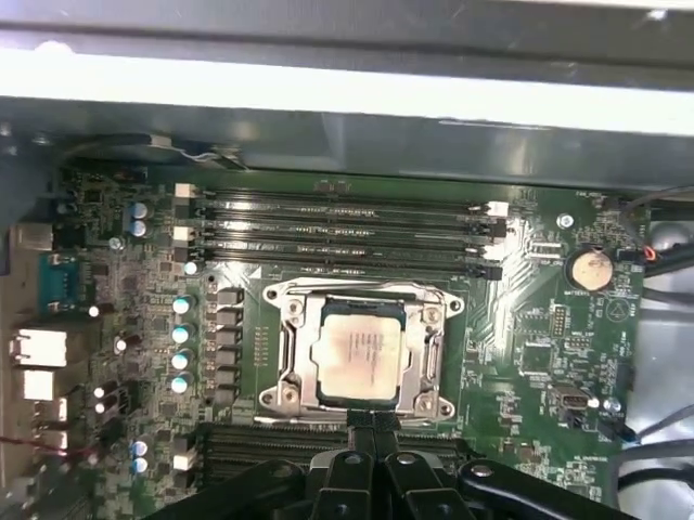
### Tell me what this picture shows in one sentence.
A black robotic gripper reaches toward a processor in its metal socket on a green circuit board inside a metal case, with memory slots, a coin battery and cables around it.

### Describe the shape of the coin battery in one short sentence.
It is round and flat, like a coin.

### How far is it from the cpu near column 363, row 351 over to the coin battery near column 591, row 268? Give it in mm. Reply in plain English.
The coin battery near column 591, row 268 lies at a distance from the cpu near column 363, row 351 of about 123 millimeters.

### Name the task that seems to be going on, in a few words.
Installing or removing a computer processor

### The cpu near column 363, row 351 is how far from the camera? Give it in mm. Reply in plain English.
From the viewpoint of this photo, the cpu near column 363, row 351 is 218 millimeters away.

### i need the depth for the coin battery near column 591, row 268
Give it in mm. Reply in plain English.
The depth of the coin battery near column 591, row 268 is 215 millimeters.

